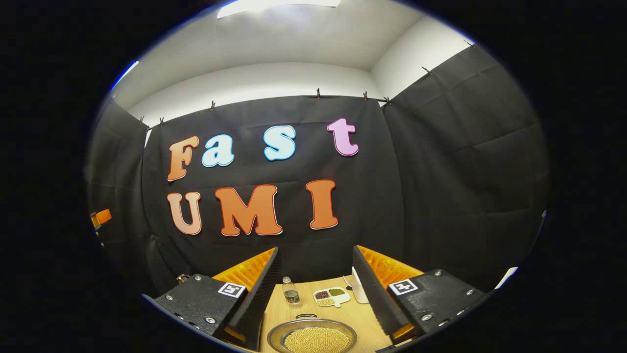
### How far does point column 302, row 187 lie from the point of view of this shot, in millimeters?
848

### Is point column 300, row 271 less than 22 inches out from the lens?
no

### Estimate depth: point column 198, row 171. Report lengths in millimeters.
736

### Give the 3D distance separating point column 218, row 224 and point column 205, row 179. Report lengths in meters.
0.294

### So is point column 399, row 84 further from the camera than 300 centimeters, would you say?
no

